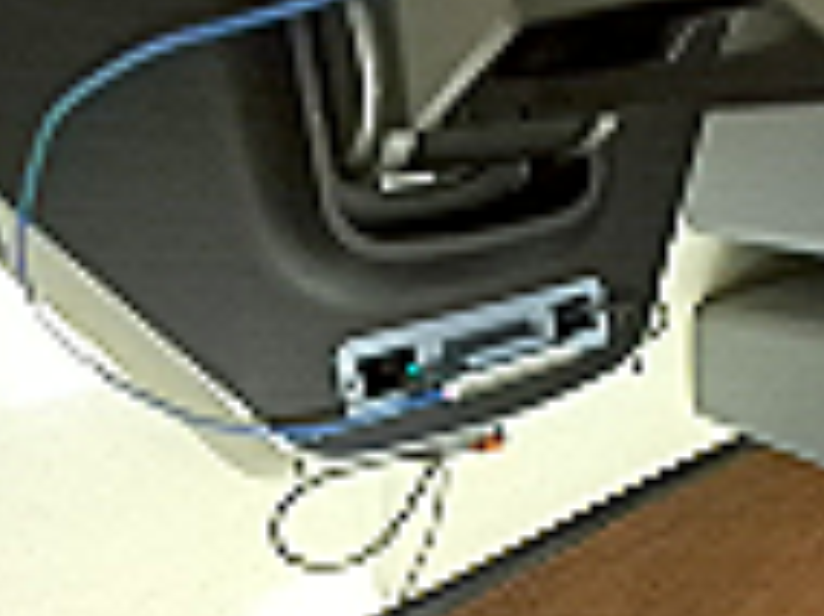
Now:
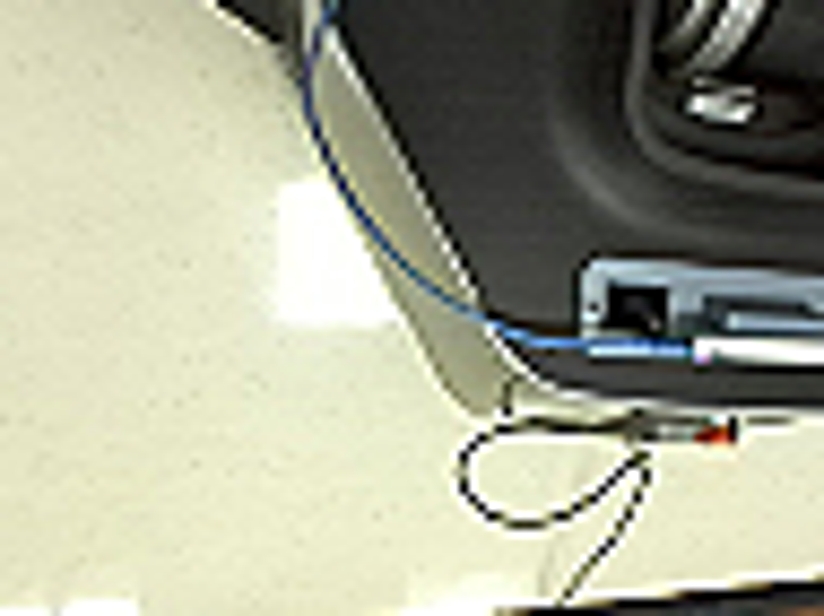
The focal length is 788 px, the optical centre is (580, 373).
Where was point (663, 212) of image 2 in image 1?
[386, 291]
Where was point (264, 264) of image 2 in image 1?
[0, 399]
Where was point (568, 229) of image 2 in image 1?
[309, 328]
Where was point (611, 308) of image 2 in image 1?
[367, 379]
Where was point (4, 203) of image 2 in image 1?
out of view
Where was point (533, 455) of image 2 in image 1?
[336, 483]
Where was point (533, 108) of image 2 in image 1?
[247, 242]
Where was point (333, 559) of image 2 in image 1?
out of view
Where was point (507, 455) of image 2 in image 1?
[311, 492]
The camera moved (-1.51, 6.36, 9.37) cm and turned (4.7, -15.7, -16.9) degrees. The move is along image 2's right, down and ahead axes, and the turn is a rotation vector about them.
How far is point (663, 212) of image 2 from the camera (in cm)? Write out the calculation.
Same point in image 1: (386, 291)
Lens distortion: small
Corrected for the turn = (386, 291) rotated by (-4.7, 15.7, 16.9) degrees = (625, 337)
Parallax in y = 337 - 212 = 125 px
Pixels from centre = 337 - 373 = -36 px
Depth = (focal length × move down - pixels from centre × move ahead) / parallax = (788 × 6.36 - (-36) × 9.37) / 125 = (5011.68 - (-337.32)) / 125 = 5349 / 125 = 42.8 cm
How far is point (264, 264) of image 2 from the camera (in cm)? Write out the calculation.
Same point in image 1: (0, 399)
Lens distortion: small
Corrected for the turn = (0, 399) rotated by (-4.7, 15.7, 16.9) degrees = (287, 338)
Parallax in y = 338 - 264 = 74 px
Pixels from centre = 338 - 373 = -35 px
Depth = (focal length × move down - pixels from centre × move ahead) / parallax = (788 × 6.36 - (-35) × 9.37) / 74 = (5011.68 - (-327.95)) / 74 = 5339.63 / 74 = 72.2 cm
